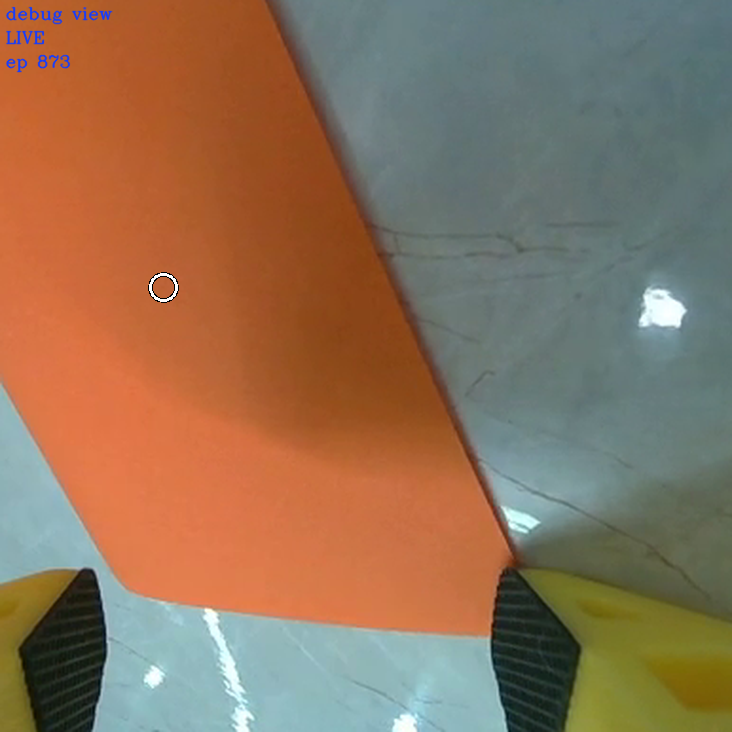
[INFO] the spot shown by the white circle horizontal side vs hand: Left.
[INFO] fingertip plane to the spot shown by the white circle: 2.8 centimetres.
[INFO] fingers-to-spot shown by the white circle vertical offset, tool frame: 3.1 centimetres up.
